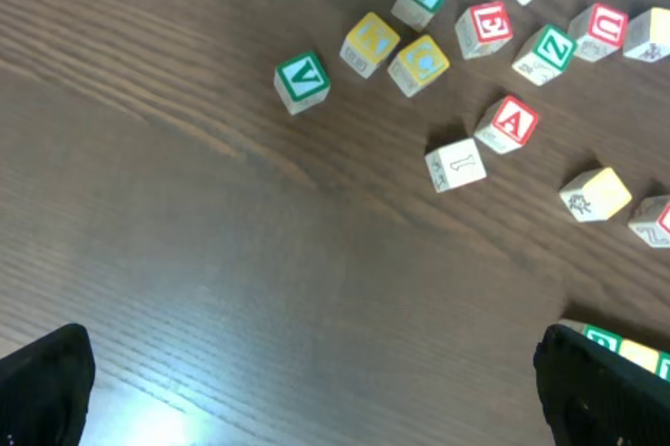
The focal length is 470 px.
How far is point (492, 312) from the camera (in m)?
0.36
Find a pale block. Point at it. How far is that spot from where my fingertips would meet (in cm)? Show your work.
Where the fingertips would meet: pixel (306, 353), depth ≈ 9.5 cm
Pale block: pixel (597, 196), depth ≈ 34.5 cm
Ahead = object depth - fingertip depth = 34.5 - 9.5 = 25.0 cm
Right of the fingertips ≈ 21.4 cm
Down from the fingertips ≈ -2.7 cm
Straight-line distance = sqrt(ahead^2 + right^2 + down^2) = sqrt(25.0^2 + 21.4^2 + (-2.7)^2) = 33.0 cm
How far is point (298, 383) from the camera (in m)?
0.33
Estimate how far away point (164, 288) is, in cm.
33.1
